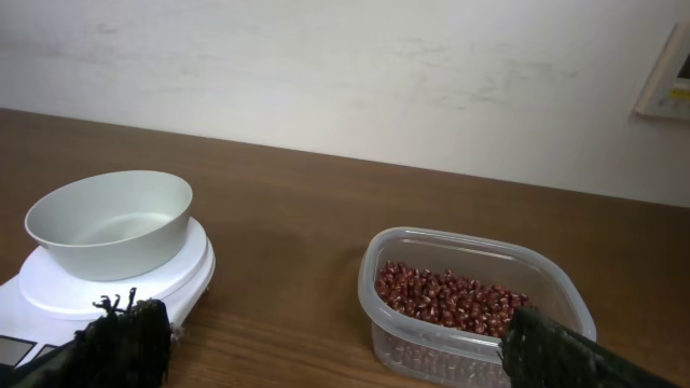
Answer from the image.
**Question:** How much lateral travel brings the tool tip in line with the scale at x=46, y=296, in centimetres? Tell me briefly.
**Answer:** Probably 22.6 cm left.

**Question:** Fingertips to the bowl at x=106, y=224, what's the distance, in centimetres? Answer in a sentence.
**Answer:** It measures 32.4 cm.

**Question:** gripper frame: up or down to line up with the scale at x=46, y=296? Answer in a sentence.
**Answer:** Go down.

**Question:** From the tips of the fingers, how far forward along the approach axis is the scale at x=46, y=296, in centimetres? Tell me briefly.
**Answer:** Around 13.4 cm to go.

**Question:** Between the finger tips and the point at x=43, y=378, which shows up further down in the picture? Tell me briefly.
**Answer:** In the picture, the point at x=43, y=378 appears further down.

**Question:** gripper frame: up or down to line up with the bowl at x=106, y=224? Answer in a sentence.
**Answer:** Shift down.

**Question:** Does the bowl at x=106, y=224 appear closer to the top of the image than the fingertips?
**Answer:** Yes.

